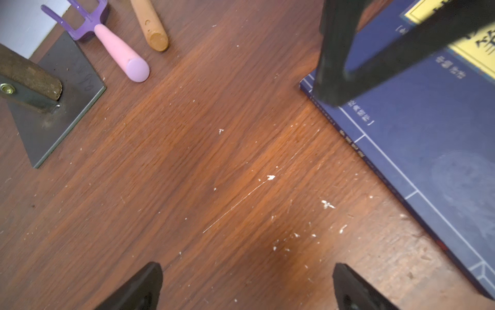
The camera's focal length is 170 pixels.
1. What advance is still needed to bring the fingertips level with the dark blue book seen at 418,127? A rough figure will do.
7cm
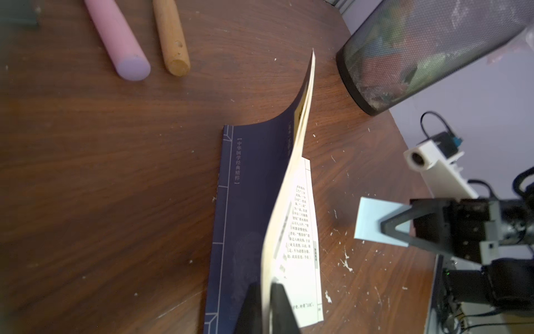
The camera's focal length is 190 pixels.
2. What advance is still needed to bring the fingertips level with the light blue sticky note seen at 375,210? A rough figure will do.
15cm
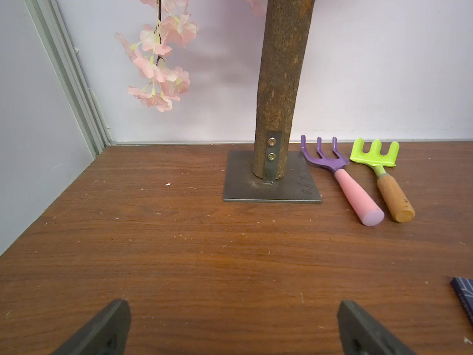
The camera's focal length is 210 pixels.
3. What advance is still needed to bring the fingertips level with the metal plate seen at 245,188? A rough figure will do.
22cm
